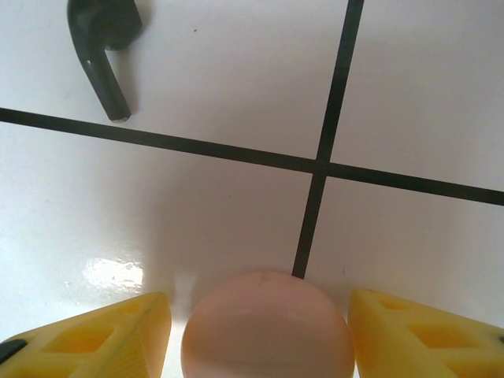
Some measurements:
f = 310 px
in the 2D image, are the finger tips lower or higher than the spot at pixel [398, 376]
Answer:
higher
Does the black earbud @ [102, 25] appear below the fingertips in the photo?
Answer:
no
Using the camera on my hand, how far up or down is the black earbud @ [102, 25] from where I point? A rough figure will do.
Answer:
up 8 cm
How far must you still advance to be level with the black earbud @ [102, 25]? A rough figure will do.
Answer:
2 cm
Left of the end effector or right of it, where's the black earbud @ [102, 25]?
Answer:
left
